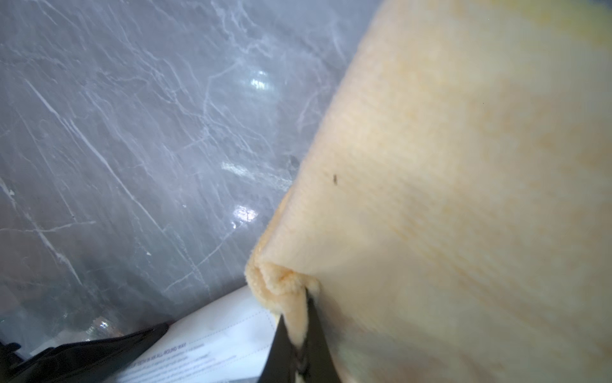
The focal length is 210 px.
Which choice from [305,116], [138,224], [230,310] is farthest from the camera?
[138,224]

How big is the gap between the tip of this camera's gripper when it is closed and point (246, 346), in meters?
0.041

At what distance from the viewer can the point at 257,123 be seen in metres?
0.096

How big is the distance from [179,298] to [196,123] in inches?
4.08

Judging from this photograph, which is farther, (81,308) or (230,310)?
(81,308)

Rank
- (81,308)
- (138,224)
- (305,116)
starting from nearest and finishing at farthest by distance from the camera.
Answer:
1. (305,116)
2. (138,224)
3. (81,308)

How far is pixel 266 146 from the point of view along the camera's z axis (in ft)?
0.318

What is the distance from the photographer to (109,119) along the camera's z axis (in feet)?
0.396

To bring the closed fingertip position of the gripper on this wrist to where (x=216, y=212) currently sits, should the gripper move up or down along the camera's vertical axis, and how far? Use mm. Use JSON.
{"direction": "up", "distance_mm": 38}

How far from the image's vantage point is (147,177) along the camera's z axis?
122 mm

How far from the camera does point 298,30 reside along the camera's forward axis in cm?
8.3

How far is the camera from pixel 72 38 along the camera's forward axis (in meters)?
0.116

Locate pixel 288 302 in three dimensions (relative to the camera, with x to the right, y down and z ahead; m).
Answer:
(-0.004, 0.044, 0.087)

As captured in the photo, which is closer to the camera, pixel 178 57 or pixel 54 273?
pixel 178 57

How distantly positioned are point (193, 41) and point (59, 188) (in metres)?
0.144

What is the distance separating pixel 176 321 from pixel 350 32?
182mm

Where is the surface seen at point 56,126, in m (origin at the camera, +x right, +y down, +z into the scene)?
(-0.153, -0.035, 0.135)

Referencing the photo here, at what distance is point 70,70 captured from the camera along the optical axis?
0.121 metres

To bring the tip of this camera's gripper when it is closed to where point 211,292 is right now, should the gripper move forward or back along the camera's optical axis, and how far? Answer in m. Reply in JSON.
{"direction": "forward", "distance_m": 0.032}

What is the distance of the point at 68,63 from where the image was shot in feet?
0.396

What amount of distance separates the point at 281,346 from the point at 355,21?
0.345 feet

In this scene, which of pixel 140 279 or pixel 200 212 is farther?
pixel 140 279

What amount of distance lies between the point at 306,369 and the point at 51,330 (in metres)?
0.281

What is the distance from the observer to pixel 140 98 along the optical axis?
0.111 meters

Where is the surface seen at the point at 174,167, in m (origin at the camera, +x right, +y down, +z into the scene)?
(-0.066, -0.009, 0.115)

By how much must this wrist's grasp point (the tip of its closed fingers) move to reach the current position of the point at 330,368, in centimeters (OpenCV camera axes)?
(0.8, -0.3, -3.5)

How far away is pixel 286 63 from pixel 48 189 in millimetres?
192
